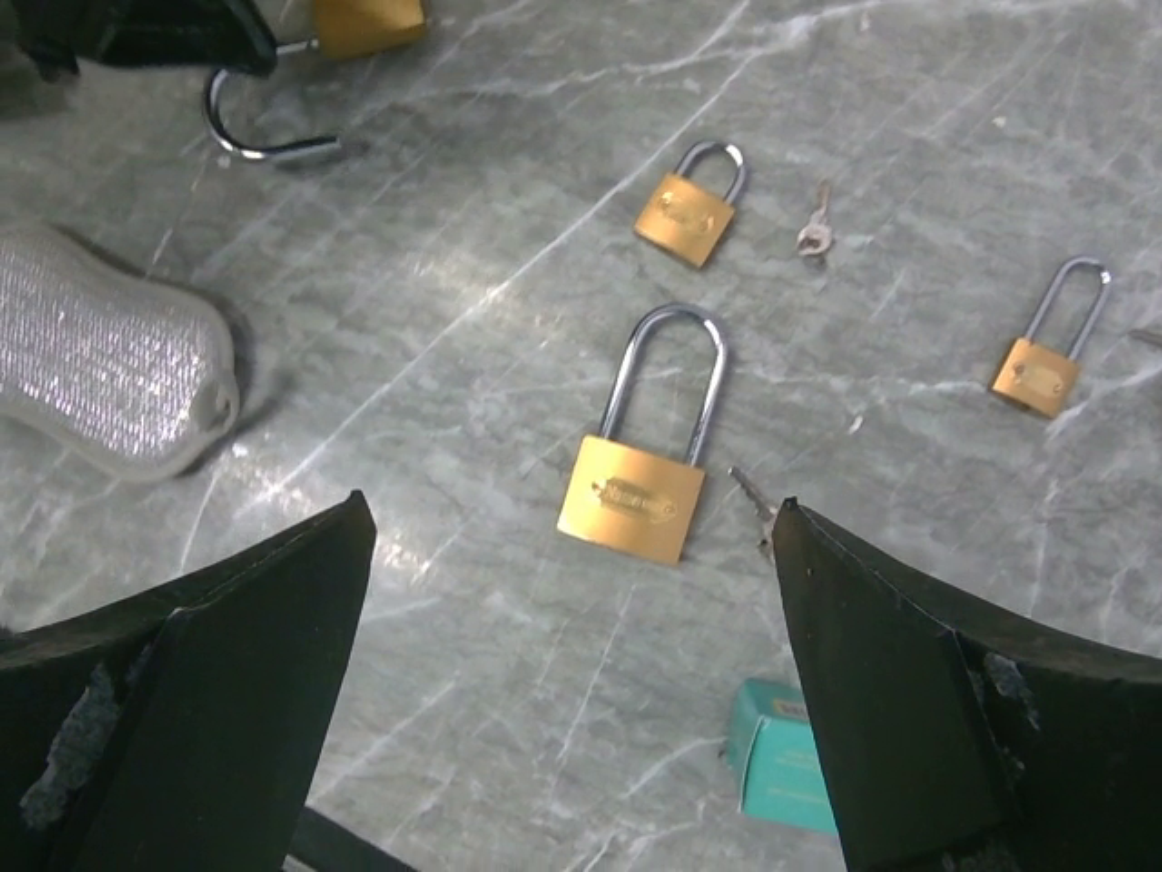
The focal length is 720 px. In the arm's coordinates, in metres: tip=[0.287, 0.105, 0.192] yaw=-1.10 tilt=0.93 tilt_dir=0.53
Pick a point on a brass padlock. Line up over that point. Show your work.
Brass padlock: at (630, 498)
Spot straight below the gripper: (617, 495)
Error right in the image ~ 0.006 m
Error up in the image ~ -0.002 m
Image right, in the arm's axes = (cos(yaw), sin(yaw)) = (cos(-1.10), sin(-1.10)) = (0.454, -0.891)
Image up, in the arm's axes = (-sin(yaw), cos(yaw)) = (0.891, 0.454)
Move = error right * image right + error up * image up = 0.006 * (0.454, -0.891) + (-0.002) * (0.891, 0.454) = (0.001, -0.006) m
Target = tip + move = (0.287, 0.105) + (0.001, -0.006) = (0.288, 0.099) m
Distance to move = sqrt(0.001**2 + (-0.006)**2) = 0.006 m
Already lined up (within 0.02 m)? 0.006 < 0.02, so yes
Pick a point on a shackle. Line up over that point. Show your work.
Shackle: at (676, 309)
Spot straight below the gripper: (617, 495)
Error right in the image ~ 0.027 m
Error up in the image ~ 0.083 m
Image right, in the arm's axes = (cos(yaw), sin(yaw)) = (cos(-1.10), sin(-1.10)) = (0.454, -0.891)
Image up, in the arm's axes = (-sin(yaw), cos(yaw)) = (0.891, 0.454)
Move = error right * image right + error up * image up = 0.027 * (0.454, -0.891) + 0.083 * (0.891, 0.454) = (0.086, 0.014) m
Target = tip + move = (0.287, 0.105) + (0.086, 0.014) = (0.373, 0.119) m
Distance to move = sqrt(0.086**2 + 0.014**2) = 0.087 m
Already lined up (within 0.02 m)? 0.087 >= 0.02, so no
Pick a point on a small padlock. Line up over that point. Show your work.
Small padlock: at (683, 218)
Spot straight below the gripper: (617, 495)
Error right in the image ~ 0.030 m
Error up in the image ~ 0.124 m
Image right, in the arm's axes = (cos(yaw), sin(yaw)) = (cos(-1.10), sin(-1.10)) = (0.454, -0.891)
Image up, in the arm's axes = (-sin(yaw), cos(yaw)) = (0.891, 0.454)
Move = error right * image right + error up * image up = 0.030 * (0.454, -0.891) + 0.124 * (0.891, 0.454) = (0.124, 0.030) m
Target = tip + move = (0.287, 0.105) + (0.124, 0.030) = (0.411, 0.135) m
Distance to move = sqrt(0.124**2 + 0.030**2) = 0.128 m
Already lined up (within 0.02 m)? 0.128 >= 0.02, so no
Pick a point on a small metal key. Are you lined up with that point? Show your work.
Small metal key: at (817, 237)
Spot straight below the gripper: (617, 495)
Error right in the image ~ 0.091 m
Error up in the image ~ 0.117 m
Image right, in the arm's axes = (cos(yaw), sin(yaw)) = (cos(-1.10), sin(-1.10)) = (0.454, -0.891)
Image up, in the arm's axes = (-sin(yaw), cos(yaw)) = (0.891, 0.454)
Move = error right * image right + error up * image up = 0.091 * (0.454, -0.891) + 0.117 * (0.891, 0.454) = (0.146, -0.028) m
Target = tip + move = (0.287, 0.105) + (0.146, -0.028) = (0.433, 0.077) m
Distance to move = sqrt(0.146**2 + (-0.028)**2) = 0.149 m
Lined up (within 0.02 m)? 0.149 >= 0.02, so no
